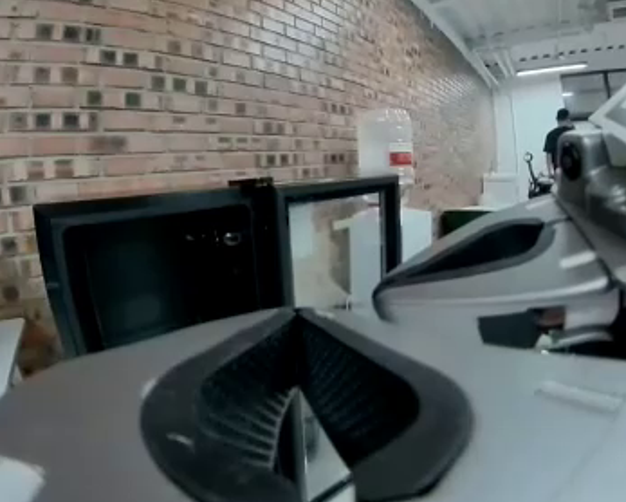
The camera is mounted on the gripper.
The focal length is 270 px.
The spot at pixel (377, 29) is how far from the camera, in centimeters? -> roughly 132.1 centimeters
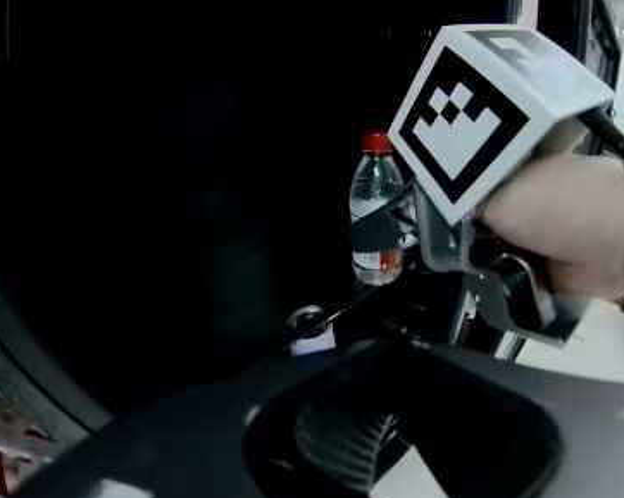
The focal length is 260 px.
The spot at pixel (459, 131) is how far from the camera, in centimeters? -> roughly 8.5 centimeters
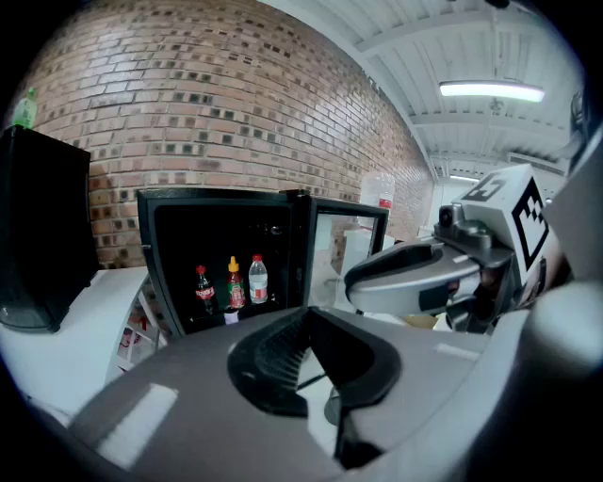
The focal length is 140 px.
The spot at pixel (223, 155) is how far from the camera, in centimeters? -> roughly 52.4 centimeters
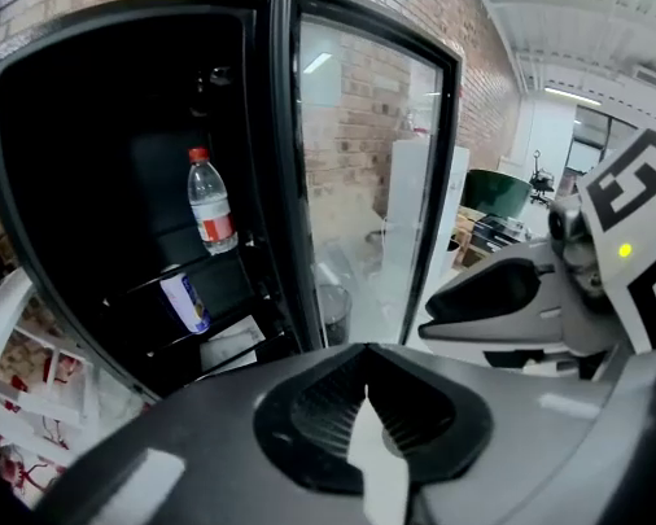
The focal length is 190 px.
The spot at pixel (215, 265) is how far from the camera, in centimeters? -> roughly 57.9 centimeters
